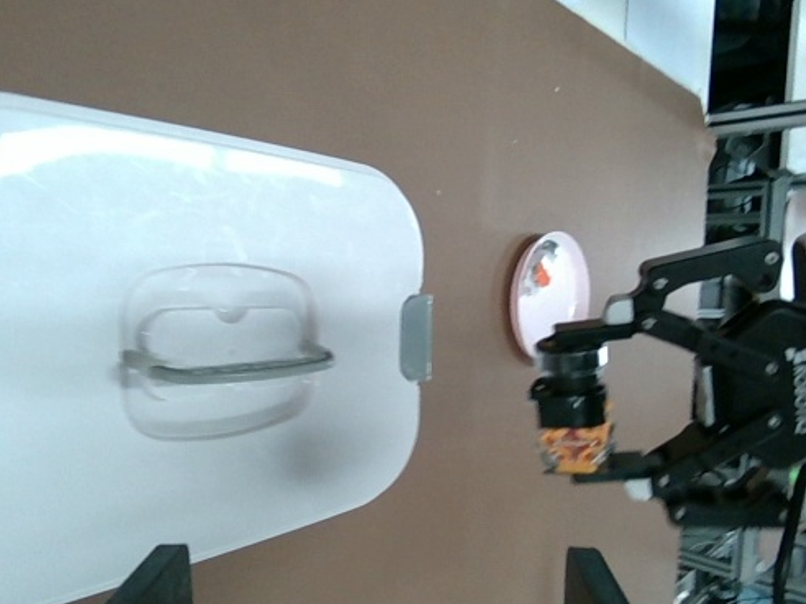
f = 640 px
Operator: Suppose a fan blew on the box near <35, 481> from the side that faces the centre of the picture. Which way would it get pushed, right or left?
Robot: left
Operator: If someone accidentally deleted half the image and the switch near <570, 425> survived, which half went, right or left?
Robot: left
